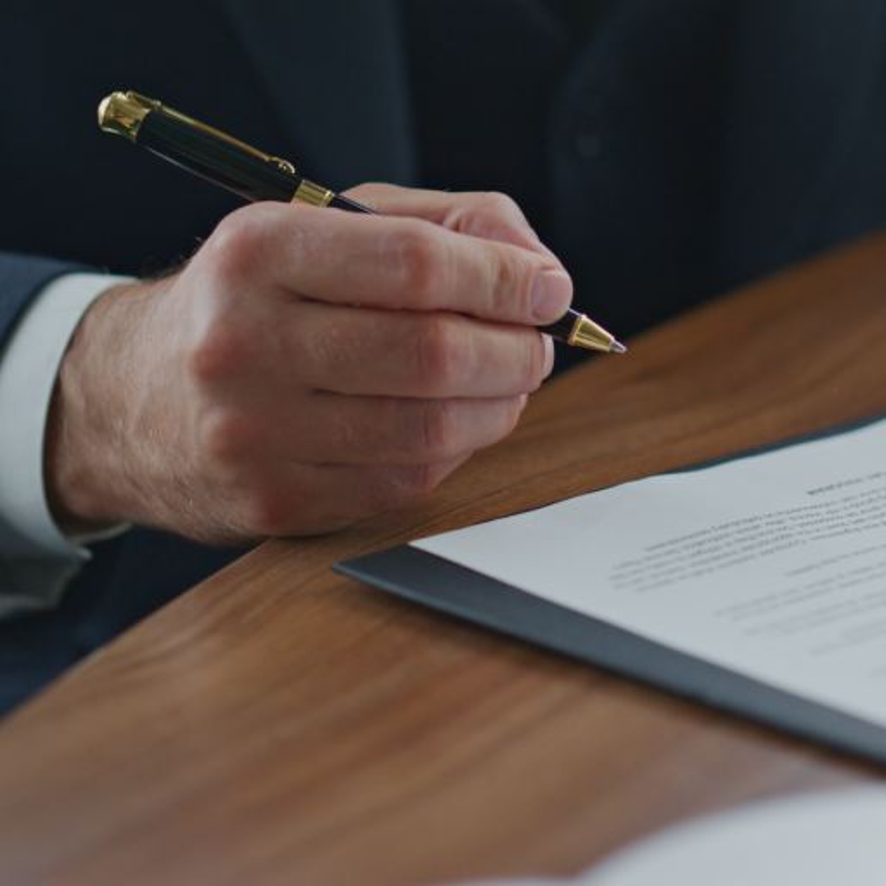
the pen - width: 1.0 cm.
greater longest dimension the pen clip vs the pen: The pen.
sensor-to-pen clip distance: 48.5 cm.
